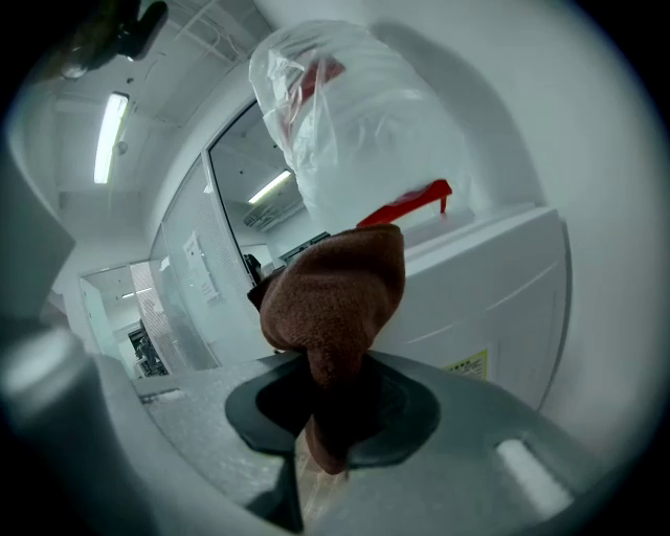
> In this photo, does the red strip located at <403, 207> lie less than 0.08 metres from the point the shot was taken from?
Options: Yes | No
No
> Find the distance between point <407, 310> and the camera.
Options: 0.058 metres | 0.102 metres | 0.033 metres | 0.018 metres
0.102 metres
> How far apart, point to point, are point <239, 169> and the red strip located at <403, 207>?
Options: 6.286 metres | 3.891 metres
3.891 metres
